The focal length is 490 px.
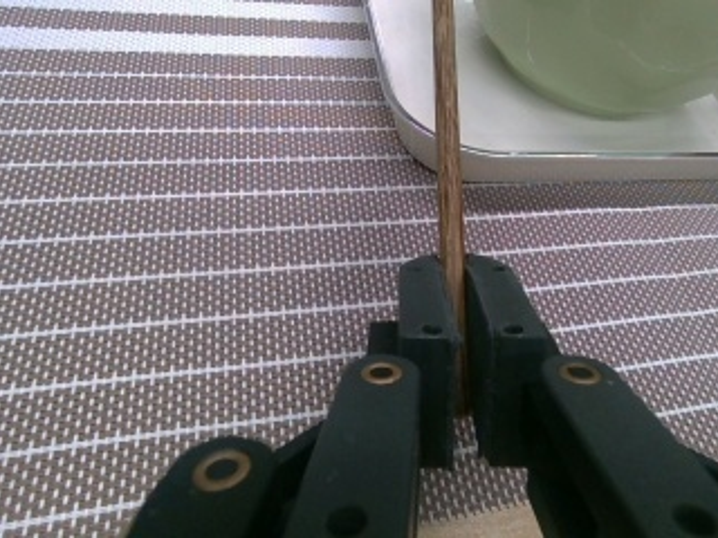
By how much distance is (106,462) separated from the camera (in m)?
0.10

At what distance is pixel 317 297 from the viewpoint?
12.5 cm

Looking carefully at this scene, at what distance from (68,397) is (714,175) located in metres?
0.20

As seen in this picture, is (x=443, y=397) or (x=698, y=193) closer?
(x=443, y=397)

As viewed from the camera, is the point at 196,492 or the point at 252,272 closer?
the point at 196,492

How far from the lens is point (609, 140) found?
16.4cm

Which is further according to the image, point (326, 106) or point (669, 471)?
point (326, 106)

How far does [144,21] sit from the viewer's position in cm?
17.7

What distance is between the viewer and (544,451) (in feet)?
0.23

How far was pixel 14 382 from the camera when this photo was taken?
0.11 metres

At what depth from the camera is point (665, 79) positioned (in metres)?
0.14

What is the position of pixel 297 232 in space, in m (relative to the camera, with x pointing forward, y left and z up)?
(0.135, 0.016, 0.010)

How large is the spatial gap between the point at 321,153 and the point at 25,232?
0.08 meters

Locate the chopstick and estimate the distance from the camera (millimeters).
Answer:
[447, 146], 102 millimeters

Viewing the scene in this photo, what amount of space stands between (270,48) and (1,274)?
0.362ft

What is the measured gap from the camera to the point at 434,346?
7.5cm

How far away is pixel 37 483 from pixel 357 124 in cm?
12.4

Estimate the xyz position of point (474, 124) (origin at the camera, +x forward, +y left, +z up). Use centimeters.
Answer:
(16.1, -3.9, 4.9)

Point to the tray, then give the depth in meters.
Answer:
[600,140], 0.164 meters
